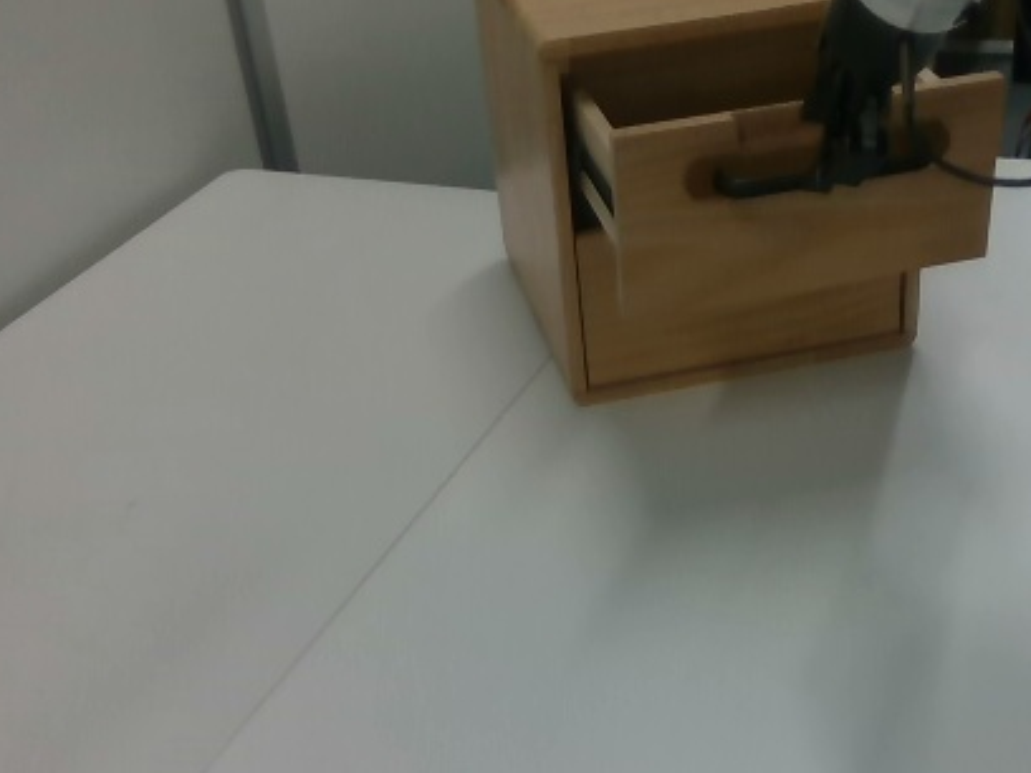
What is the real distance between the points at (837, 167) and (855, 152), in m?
0.025
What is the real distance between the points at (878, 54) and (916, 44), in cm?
2.4
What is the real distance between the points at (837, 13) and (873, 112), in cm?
6.7
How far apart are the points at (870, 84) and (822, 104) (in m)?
0.125
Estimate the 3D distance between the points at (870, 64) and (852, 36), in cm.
2.1
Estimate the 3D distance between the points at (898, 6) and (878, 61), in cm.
5.5
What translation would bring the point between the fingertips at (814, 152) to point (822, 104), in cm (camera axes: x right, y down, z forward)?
0.5, -3.3, -0.5
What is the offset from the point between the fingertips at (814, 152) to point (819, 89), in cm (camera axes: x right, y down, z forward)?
0.1, -3.9, -2.1
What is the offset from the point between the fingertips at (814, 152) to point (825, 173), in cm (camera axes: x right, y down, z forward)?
-0.1, 3.1, -6.8
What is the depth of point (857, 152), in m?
0.985
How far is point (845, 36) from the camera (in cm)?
95.0
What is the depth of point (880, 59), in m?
0.948
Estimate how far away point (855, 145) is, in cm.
98.1
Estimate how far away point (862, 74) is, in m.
0.963
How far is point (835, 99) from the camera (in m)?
1.004
